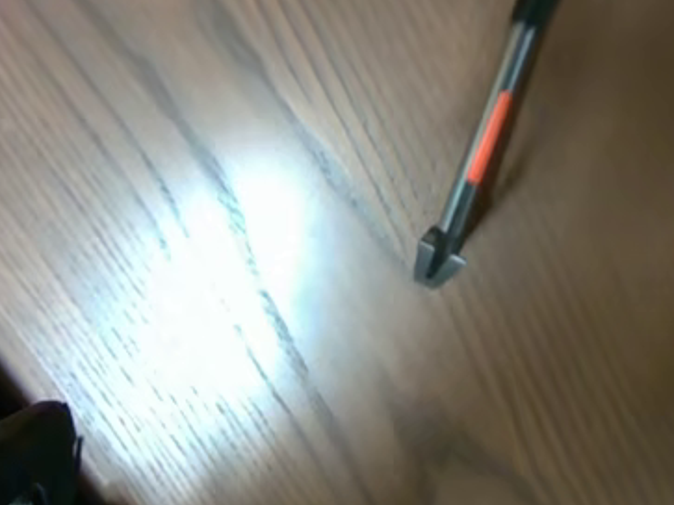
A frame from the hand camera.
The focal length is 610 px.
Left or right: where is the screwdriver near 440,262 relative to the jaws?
right
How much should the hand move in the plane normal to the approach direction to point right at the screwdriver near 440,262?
0.018 metres to the right and 0.053 metres down
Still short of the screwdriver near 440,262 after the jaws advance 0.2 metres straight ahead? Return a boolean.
false
